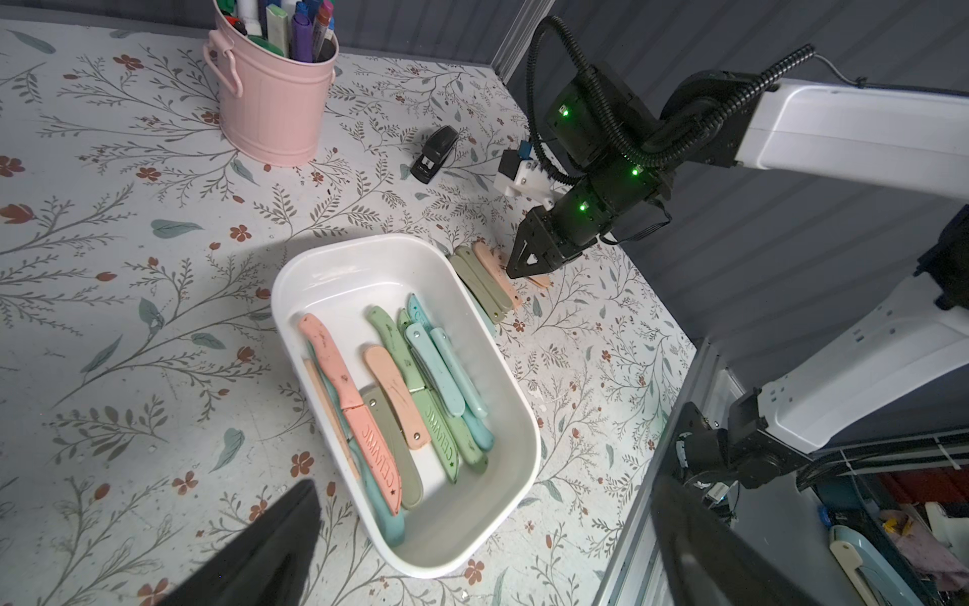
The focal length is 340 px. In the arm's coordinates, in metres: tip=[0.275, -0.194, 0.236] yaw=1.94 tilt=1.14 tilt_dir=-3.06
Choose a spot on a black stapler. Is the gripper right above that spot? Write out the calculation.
Black stapler: at (434, 152)
Where the gripper would land: (331, 527)
Error right in the image ≈ 0.029 m
Error up in the image ≈ 0.397 m
Image right, in the arm's axes = (cos(yaw), sin(yaw)) = (cos(1.94), sin(1.94)) = (-0.361, 0.933)
Image up, in the arm's axes = (-sin(yaw), cos(yaw)) = (-0.933, -0.361)
Move = error right * image right + error up * image up = 0.029 * (-0.361, 0.933) + 0.397 * (-0.933, -0.361) = (-0.381, -0.116) m
New position = tip + move = (0.275, -0.194) + (-0.381, -0.116) = (-0.106, -0.310) m
Distance to move = sqrt((-0.381)^2 + (-0.116)^2) = 0.398 m
Lined up (within 0.02 m)? 0.398 >= 0.02, so no
